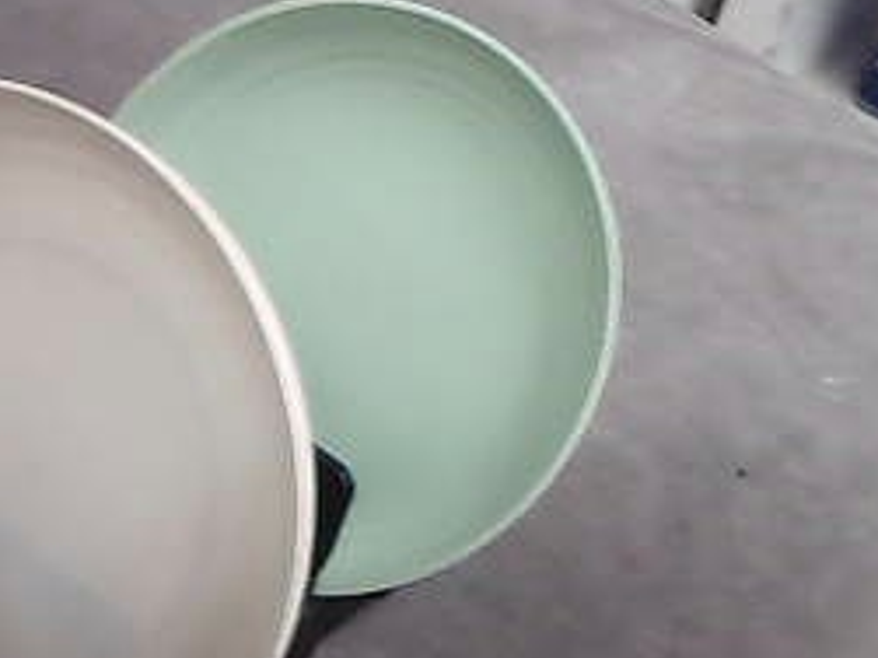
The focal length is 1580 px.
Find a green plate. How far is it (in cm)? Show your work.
Location: (414, 197)
Edges: (296, 1), (515, 516)
Size in pixels = √((515 - 296)² + (516 - 1)²) = 560 px
Physical size ≈ 19.3 cm
Distance from the camera = focal length · physical size / size in pixels = 1580 · 19.3 / 560 = 54.5 cm
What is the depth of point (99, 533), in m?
0.435
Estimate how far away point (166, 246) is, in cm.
41.6
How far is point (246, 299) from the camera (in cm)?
40.1
